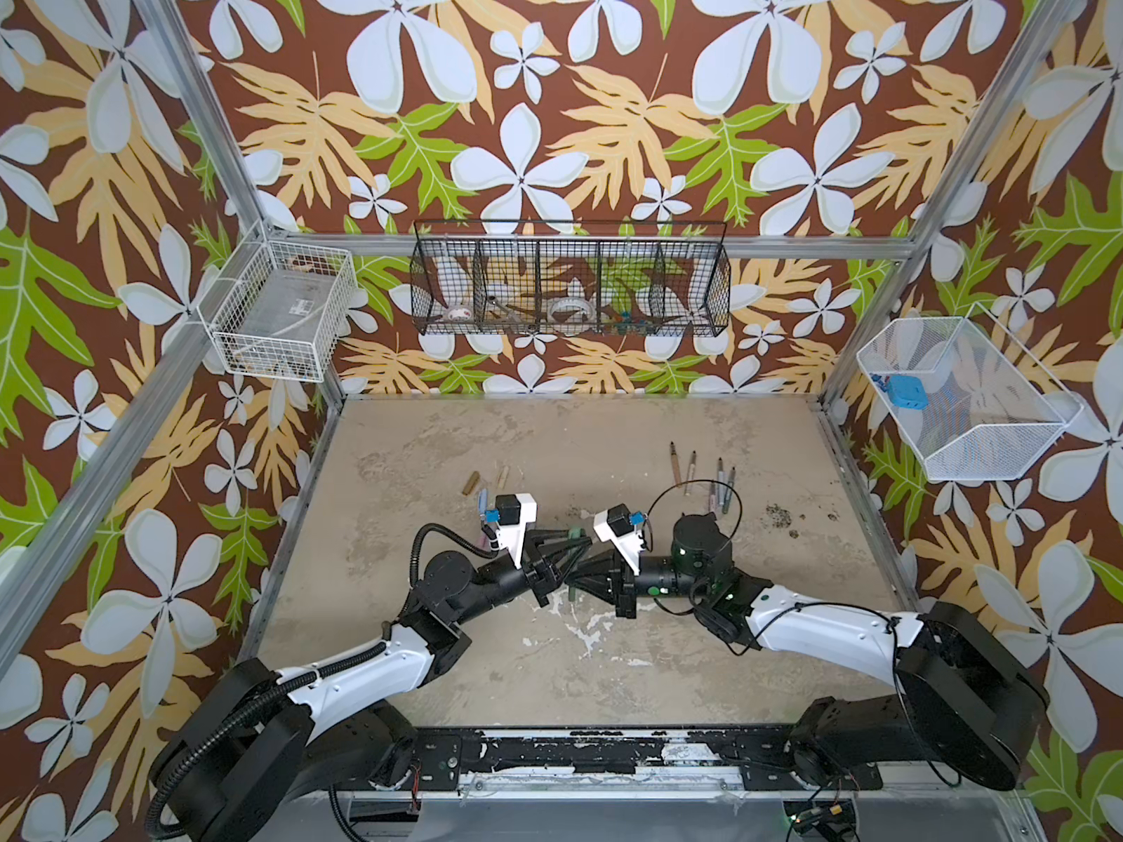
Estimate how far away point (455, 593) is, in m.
0.585
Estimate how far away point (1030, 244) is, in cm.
73.2
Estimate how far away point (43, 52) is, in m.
0.541
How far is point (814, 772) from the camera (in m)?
0.658
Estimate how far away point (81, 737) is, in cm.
58.1
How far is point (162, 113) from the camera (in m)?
0.712
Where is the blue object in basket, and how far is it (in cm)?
(905, 391), 87.1 cm
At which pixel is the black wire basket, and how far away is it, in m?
(570, 278), 1.001 m
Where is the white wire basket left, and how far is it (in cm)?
(283, 309), 87.3 cm
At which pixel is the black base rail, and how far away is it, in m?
(482, 758), 0.763 m
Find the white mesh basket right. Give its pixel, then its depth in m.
(962, 394), 0.848 m
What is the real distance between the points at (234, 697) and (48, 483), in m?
0.331
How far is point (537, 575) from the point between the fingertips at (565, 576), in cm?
10.2
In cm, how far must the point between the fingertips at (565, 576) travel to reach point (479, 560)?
13.0
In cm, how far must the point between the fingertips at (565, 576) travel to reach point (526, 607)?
20.3
